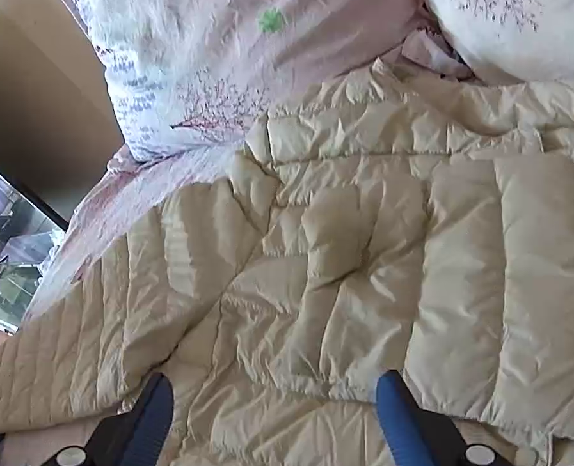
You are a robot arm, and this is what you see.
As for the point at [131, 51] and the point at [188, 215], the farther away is the point at [131, 51].
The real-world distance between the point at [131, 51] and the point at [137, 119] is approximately 3.8 in.
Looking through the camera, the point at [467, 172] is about 8.4 in away.
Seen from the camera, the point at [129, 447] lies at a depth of 2.9 in.
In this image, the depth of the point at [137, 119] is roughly 18.2 in.
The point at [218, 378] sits 9.3 in from the camera.
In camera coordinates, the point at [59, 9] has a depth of 19.5 in.
